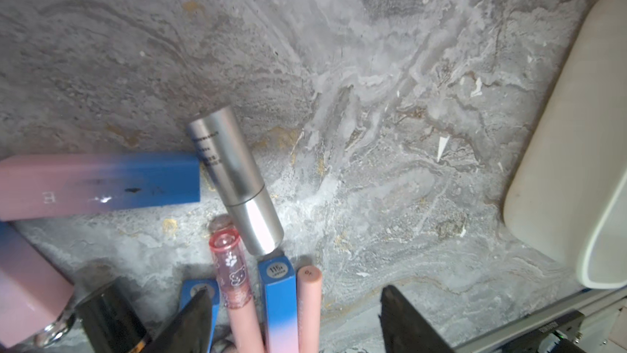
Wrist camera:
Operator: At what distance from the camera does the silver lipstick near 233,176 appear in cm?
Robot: about 11.6cm
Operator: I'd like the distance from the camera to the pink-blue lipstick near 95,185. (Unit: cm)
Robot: about 10.2cm
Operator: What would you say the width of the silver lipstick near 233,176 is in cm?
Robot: about 2.2cm
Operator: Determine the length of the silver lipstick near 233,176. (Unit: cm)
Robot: about 7.4cm
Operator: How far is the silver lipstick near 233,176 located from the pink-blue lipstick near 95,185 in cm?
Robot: about 5.5cm
